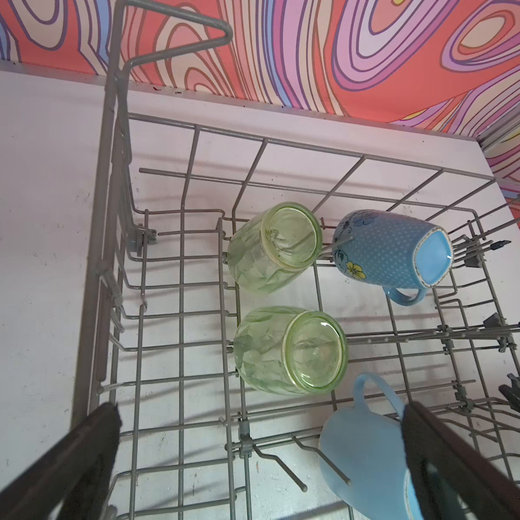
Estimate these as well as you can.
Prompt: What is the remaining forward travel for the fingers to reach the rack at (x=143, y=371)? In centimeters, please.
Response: 16.6

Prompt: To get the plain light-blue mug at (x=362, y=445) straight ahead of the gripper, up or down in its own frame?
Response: down

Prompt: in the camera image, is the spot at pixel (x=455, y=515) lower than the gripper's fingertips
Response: yes

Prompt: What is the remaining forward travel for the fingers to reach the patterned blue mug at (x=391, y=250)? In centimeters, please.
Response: 19.0

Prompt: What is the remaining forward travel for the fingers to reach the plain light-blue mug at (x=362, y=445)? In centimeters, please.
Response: 10.0

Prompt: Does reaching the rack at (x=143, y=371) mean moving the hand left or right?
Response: left

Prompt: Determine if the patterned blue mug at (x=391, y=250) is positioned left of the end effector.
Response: no

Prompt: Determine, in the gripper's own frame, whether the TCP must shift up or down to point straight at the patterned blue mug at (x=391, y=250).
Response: down

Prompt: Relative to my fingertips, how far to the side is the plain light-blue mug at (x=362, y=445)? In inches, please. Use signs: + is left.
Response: -3.7

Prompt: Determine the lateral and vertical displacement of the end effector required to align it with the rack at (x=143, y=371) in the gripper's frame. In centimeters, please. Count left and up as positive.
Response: 12.2, -15.5

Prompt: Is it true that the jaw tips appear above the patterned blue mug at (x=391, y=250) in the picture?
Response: no

